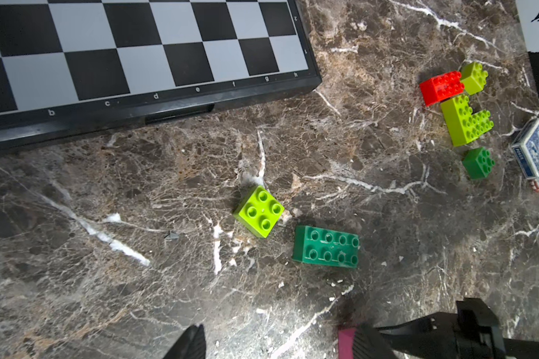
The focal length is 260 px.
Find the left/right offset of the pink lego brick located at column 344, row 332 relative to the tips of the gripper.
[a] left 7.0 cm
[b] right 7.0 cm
[b]
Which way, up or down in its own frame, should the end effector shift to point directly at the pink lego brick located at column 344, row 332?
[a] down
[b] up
[a]
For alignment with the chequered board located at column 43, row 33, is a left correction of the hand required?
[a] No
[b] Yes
[b]
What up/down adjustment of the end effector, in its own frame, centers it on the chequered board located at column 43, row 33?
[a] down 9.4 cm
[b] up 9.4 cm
[b]
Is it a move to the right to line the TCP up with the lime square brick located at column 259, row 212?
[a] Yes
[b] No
[b]
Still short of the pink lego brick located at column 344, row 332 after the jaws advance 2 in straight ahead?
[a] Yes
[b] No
[a]
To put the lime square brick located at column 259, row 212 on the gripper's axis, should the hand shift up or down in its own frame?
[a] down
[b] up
[a]
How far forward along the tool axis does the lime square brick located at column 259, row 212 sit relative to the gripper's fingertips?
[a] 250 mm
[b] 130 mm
[b]
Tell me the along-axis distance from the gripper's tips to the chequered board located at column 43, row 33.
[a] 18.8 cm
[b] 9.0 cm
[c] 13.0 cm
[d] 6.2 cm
[c]
